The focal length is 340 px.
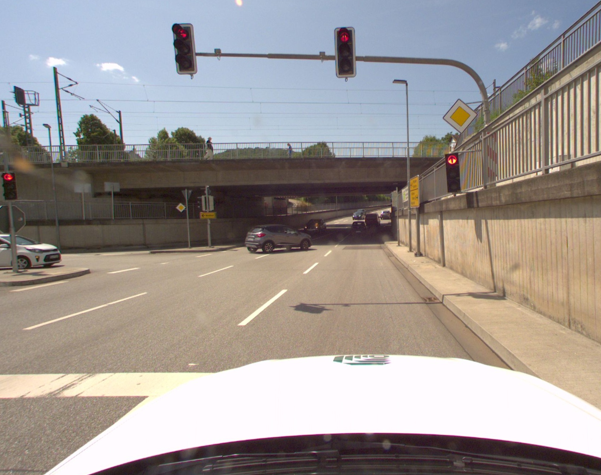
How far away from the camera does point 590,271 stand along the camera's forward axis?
11.3 ft

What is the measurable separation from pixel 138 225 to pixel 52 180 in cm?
717

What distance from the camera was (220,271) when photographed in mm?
12569

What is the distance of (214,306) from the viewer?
23.1ft

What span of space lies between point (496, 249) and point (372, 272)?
5.20 metres

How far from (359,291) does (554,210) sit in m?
4.64

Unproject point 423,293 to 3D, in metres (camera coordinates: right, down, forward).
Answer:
(2.78, 1.25, 7.40)

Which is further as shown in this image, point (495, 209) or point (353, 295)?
point (353, 295)

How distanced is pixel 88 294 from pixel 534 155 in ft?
31.9

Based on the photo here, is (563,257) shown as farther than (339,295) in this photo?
No

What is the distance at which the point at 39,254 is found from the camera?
1648 centimetres

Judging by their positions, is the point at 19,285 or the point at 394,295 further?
the point at 19,285

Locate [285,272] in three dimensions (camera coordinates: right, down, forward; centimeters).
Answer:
(-42, 114, 1177)

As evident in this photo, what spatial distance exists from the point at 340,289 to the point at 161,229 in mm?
23968

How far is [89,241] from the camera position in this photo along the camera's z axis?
27004 millimetres

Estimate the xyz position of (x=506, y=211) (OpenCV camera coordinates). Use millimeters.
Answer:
(3668, -456, 5562)

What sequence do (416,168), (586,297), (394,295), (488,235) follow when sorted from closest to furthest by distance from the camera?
(586,297)
(488,235)
(394,295)
(416,168)

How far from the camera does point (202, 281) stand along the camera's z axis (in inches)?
409

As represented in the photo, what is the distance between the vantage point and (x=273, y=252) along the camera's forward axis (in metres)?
20.1

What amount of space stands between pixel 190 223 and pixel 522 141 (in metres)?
28.6

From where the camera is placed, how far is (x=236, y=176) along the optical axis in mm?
29102

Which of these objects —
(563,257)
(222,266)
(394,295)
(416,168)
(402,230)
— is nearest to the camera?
(563,257)

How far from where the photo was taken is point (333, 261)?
47.8 ft
